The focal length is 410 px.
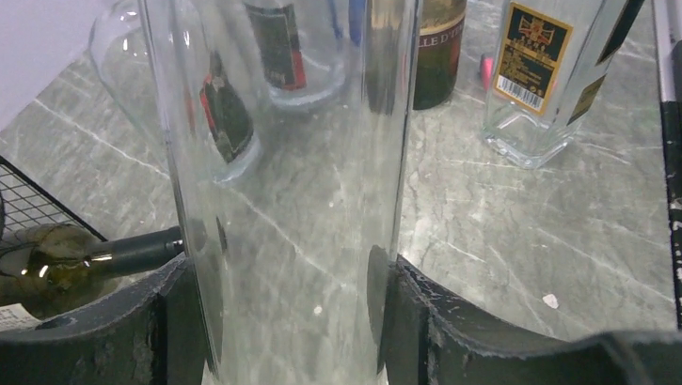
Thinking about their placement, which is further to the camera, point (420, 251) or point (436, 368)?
point (420, 251)

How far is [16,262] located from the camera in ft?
0.888

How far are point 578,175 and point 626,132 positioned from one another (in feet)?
0.221

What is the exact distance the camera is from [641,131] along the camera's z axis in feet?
1.197

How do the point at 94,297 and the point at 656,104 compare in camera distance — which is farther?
the point at 656,104

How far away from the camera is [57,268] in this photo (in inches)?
10.79

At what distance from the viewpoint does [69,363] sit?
48 mm

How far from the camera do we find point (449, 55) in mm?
370

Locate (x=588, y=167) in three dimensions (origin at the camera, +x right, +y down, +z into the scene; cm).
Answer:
(20.6, -2.0, 34.9)

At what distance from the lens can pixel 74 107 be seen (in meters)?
0.499

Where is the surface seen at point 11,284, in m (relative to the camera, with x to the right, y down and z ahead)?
(-0.228, 0.063, 0.263)

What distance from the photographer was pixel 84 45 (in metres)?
0.581

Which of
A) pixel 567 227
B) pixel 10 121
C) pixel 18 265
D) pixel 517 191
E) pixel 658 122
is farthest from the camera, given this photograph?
pixel 10 121

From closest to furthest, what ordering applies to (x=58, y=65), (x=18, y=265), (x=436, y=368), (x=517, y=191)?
(x=436, y=368) < (x=18, y=265) < (x=517, y=191) < (x=58, y=65)

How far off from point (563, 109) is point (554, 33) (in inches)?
2.52

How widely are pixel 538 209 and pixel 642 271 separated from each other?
78mm

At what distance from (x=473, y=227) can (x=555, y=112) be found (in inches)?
4.02

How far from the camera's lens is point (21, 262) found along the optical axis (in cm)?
27.1

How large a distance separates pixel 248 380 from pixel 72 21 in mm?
640

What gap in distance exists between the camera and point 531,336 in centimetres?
7.1

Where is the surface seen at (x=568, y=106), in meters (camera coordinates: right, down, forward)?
(0.164, -0.062, 0.304)

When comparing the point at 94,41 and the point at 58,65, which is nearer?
the point at 94,41

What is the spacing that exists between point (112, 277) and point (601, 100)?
1.470ft
